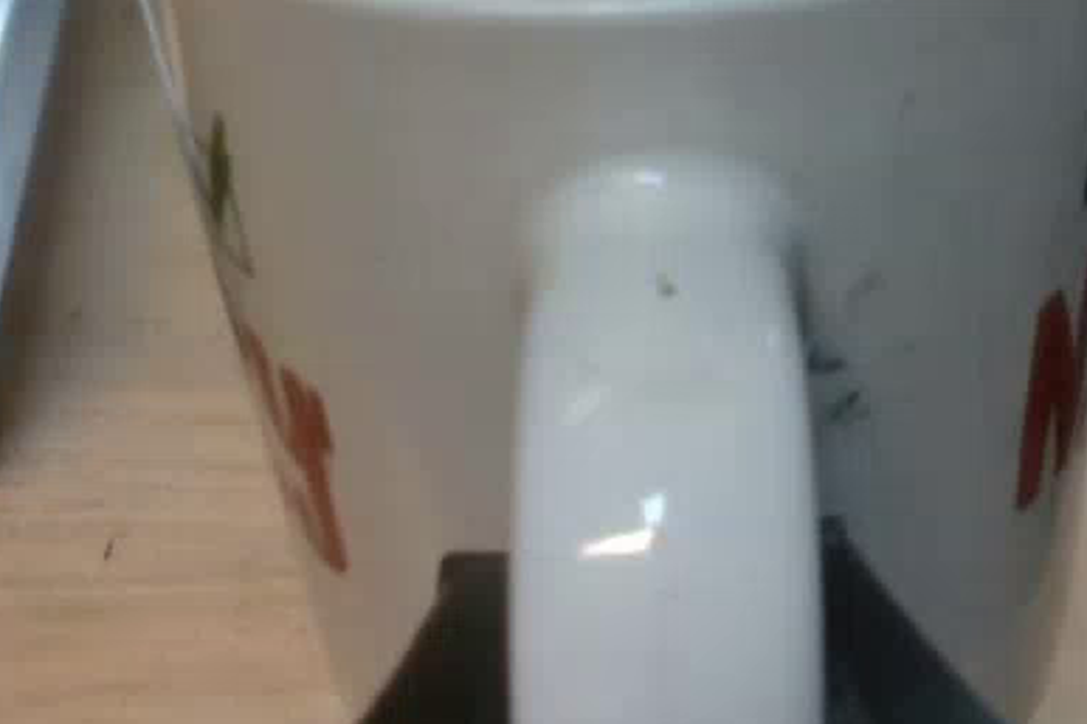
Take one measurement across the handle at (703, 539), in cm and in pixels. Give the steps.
Actual size ≈ 1.6 cm
Edges: (513, 539), (815, 539)
Size in the image = 815 - 513 = 302 px
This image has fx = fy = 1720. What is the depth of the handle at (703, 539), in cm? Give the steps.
Depth = focal length · actual size / size in the image = 1720 · 1.6 / 302 = 9.1 cm
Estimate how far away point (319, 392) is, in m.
0.133
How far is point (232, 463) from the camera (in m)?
0.300
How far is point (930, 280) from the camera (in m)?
0.124
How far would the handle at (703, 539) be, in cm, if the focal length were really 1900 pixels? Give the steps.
Depth = focal length · actual size / size in the image = 1900 · 1.6 / 302 = 10.1 cm
